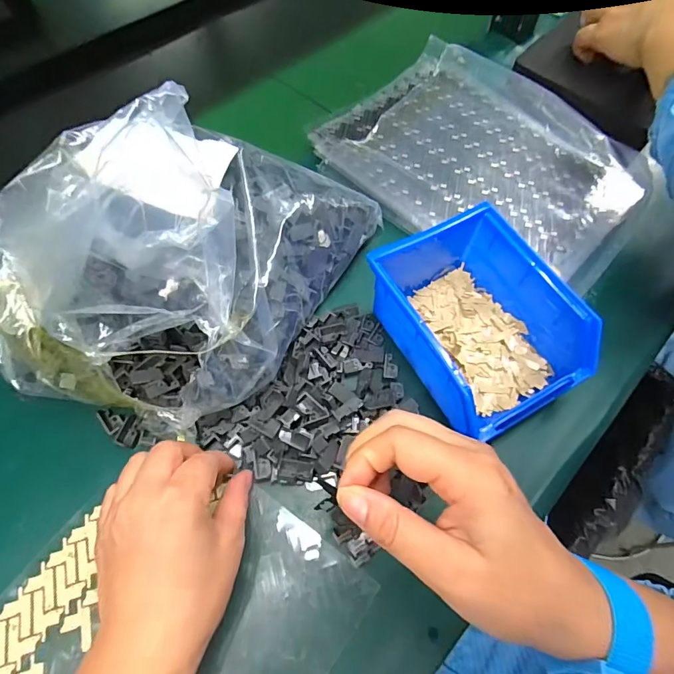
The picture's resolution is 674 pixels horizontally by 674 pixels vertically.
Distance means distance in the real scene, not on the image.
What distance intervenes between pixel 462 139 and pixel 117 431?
0.40 meters

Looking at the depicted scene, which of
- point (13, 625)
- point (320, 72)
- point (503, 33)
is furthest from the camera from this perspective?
point (320, 72)

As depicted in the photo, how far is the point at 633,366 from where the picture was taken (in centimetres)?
33.8

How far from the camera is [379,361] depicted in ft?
1.08

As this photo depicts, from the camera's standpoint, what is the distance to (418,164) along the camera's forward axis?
414mm

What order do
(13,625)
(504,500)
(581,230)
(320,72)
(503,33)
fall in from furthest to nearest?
(320,72), (503,33), (581,230), (13,625), (504,500)

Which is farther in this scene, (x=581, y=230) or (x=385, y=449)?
(x=581, y=230)

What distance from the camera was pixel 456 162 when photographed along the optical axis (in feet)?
1.37

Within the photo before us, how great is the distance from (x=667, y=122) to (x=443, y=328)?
0.21 meters

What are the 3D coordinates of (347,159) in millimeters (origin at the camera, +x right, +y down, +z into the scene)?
(10, -167, 411)

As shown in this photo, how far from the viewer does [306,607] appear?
0.876 ft

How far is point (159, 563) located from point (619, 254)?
0.41m

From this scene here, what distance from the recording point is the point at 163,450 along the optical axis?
257 mm

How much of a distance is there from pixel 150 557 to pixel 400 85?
49.6 cm

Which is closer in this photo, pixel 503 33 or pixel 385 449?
pixel 385 449

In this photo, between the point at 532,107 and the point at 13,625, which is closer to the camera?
the point at 13,625

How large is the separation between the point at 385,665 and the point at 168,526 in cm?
15.2

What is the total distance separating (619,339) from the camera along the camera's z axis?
35.5cm

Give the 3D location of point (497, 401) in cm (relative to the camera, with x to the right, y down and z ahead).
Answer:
(11.5, 4.7, 31.4)

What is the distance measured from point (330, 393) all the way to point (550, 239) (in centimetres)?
23.8

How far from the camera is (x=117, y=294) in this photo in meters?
0.31

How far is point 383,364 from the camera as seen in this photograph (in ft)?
1.08

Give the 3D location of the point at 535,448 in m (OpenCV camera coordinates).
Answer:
(0.142, 0.079, 0.312)
